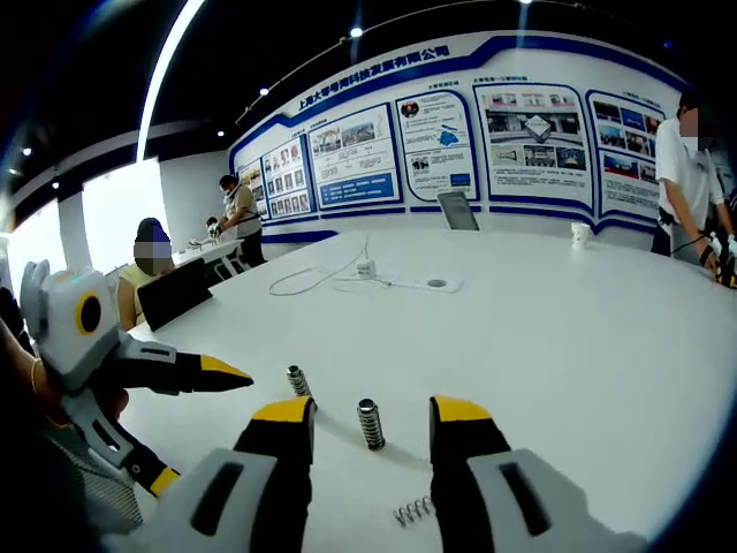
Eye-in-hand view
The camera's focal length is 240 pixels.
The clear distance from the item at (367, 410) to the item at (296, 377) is 0.07m.
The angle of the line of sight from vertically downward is 71°.
